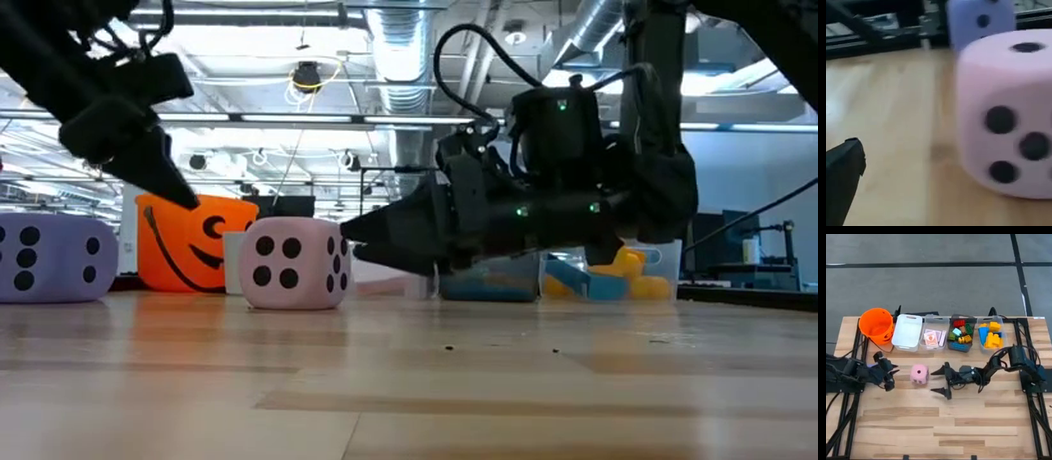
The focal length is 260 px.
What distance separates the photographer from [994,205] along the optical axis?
0.516 feet

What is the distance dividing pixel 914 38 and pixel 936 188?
1.064 ft

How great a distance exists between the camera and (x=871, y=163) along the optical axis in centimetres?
20.5

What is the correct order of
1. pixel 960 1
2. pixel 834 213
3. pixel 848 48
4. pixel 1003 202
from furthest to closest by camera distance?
1. pixel 848 48
2. pixel 960 1
3. pixel 1003 202
4. pixel 834 213

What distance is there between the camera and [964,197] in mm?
166

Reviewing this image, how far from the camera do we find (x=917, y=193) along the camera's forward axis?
0.568ft

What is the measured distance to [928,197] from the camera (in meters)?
0.169

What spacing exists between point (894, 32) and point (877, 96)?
201 mm

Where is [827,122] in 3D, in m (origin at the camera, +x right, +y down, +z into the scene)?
(-0.114, 0.010, 0.271)

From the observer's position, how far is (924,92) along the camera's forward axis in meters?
0.301

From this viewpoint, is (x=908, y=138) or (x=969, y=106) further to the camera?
(x=908, y=138)

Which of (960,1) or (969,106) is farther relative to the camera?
(960,1)

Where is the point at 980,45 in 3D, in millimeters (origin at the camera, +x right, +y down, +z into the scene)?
(25, -40, 157)

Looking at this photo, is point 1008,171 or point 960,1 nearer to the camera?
point 1008,171

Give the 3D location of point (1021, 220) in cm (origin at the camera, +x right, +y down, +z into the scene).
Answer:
(4.5, 5.8, 14.6)

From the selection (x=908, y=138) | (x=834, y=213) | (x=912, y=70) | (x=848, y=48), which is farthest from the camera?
(x=848, y=48)

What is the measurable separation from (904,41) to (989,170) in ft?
1.153

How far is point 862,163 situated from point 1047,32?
0.130 metres

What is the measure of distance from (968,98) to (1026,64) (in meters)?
0.032

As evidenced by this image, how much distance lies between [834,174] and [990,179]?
0.290ft

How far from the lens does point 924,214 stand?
0.518ft

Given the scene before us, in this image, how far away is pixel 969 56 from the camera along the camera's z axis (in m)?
0.144

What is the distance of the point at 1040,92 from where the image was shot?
11.8 cm
